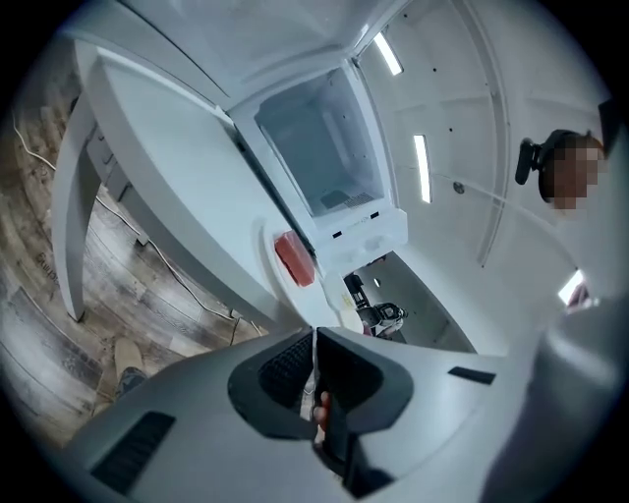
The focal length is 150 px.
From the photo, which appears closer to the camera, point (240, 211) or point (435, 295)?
point (240, 211)

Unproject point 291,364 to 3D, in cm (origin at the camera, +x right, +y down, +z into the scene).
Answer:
(-1.4, 7.0, 7.8)

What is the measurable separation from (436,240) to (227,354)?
4.031 m

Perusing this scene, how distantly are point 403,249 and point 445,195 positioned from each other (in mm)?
1544

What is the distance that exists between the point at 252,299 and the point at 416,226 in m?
4.322

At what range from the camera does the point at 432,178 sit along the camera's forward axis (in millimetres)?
2561

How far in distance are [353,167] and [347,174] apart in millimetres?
45

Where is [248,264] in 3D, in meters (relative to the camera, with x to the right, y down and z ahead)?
(-0.046, 0.009, 0.098)

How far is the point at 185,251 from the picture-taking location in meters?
0.075

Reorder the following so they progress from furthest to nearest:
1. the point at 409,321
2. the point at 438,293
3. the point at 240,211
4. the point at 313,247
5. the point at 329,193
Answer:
the point at 409,321 > the point at 438,293 > the point at 329,193 > the point at 313,247 > the point at 240,211

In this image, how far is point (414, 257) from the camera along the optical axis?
2898 millimetres

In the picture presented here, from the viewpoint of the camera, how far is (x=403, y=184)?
136.88 inches

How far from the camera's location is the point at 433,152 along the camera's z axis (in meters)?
2.258

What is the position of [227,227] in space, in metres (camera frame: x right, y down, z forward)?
(-0.062, -0.018, 0.096)

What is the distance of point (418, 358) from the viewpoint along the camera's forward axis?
0.173 ft

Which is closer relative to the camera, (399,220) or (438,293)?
(399,220)

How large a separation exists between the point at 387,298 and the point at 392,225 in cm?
432.4

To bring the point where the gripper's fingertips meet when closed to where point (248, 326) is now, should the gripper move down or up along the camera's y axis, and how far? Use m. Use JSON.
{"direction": "down", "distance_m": 0.487}

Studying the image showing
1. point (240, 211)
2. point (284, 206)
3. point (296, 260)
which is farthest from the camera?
point (284, 206)

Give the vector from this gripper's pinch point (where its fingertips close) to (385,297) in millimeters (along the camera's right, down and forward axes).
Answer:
(2071, 1255, 3850)

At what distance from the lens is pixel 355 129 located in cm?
27.2

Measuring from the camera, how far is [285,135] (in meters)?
0.379

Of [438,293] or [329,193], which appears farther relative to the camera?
[438,293]

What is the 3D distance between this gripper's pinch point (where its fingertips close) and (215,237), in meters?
0.096

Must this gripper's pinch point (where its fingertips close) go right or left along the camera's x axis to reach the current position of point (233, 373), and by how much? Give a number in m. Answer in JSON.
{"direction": "left", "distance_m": 0.042}

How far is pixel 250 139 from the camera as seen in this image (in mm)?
197

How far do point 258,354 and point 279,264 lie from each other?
8.5cm
